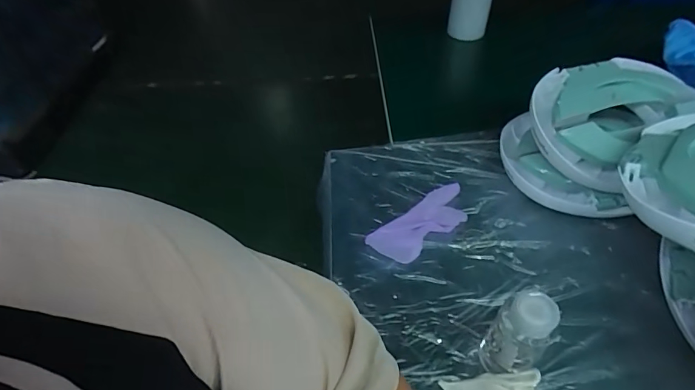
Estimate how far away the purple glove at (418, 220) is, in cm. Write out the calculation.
Edges: (372, 247), (460, 186)
True size: about 18.0 cm
Size in the image = sqrt((460 - 372)^2 + (247 - 186)^2) = 107 px
Focal length: about 400 px
Distance from the camera = focal length * true size / size in the image = 400 * 18.0 / 107 = 67.3 cm
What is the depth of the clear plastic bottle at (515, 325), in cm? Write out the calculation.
Edges: (542, 292), (494, 373)
True size: about 11.0 cm
Size in the image = sqrt((542 - 494)^2 + (373 - 292)^2) = 94 px
Distance from the camera = focal length * true size / size in the image = 400 * 11.0 / 94 = 46.8 cm
